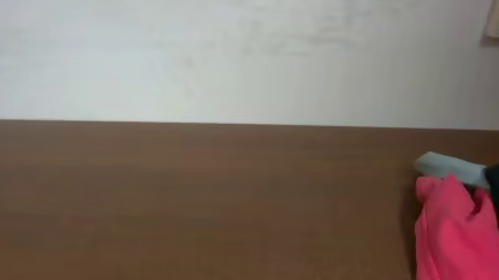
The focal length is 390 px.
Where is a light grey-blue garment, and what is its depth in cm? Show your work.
Location: (435, 165)
Opposite edges: (416, 160), (484, 176)
Size in the image = sqrt((484 - 416)^2 + (176 - 160)^2) = 70 px
Actual size: about 7.7 cm
Depth = focal length * actual size / size in the image = 390 * 7.7 / 70 = 42.9 cm
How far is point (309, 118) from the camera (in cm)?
62.1
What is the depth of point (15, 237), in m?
0.39
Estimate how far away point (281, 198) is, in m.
0.44
